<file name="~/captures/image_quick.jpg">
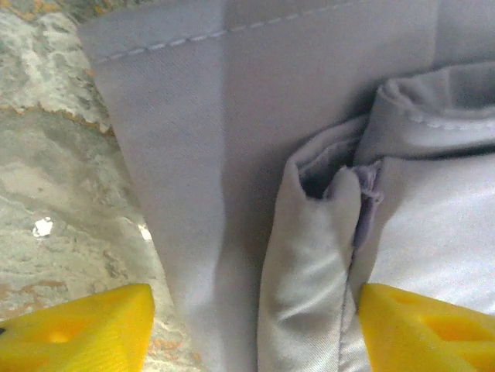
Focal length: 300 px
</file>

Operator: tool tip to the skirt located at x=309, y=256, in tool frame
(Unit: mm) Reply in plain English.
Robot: 15 millimeters to the right, 19 millimeters up and 2 millimeters back.
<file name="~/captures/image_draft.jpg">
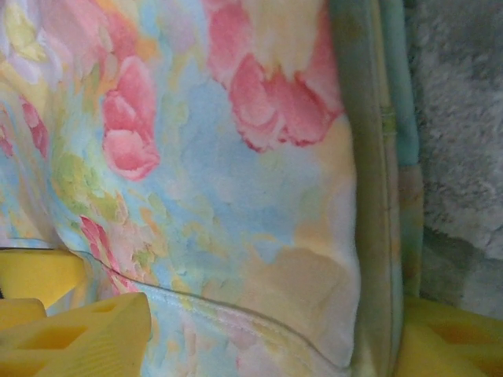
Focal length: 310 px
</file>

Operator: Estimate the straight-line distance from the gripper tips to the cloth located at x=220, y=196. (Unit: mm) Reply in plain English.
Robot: It measures 35 millimeters.
